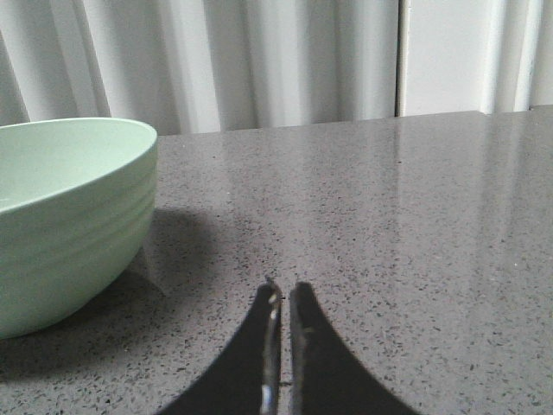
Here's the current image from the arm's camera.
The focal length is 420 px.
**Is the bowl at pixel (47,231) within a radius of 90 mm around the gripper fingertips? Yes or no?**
no

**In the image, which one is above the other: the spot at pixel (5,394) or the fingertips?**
the fingertips

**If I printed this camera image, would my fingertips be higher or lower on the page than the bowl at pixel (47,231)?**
lower

